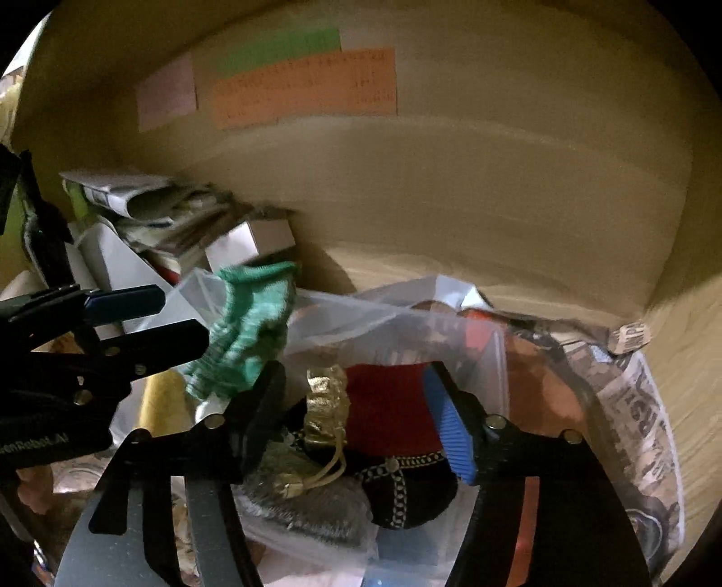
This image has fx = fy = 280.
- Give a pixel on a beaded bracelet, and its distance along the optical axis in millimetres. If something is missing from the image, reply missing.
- missing
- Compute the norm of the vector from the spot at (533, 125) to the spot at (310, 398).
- 260 mm.
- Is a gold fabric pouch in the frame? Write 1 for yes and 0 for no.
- 1
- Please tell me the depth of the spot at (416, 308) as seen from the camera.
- 288 mm.
